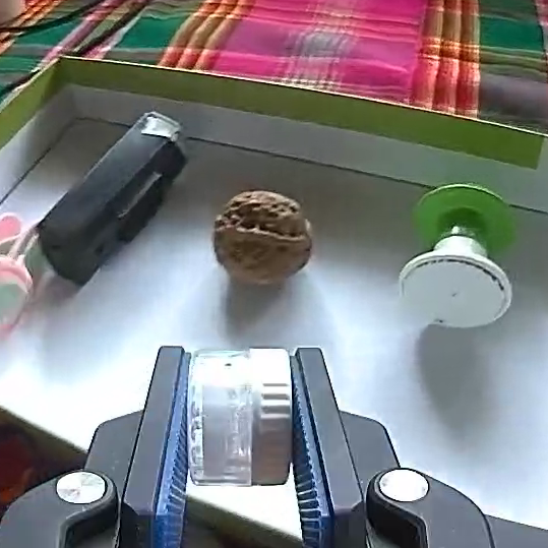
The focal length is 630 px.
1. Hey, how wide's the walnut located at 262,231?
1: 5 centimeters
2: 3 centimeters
2
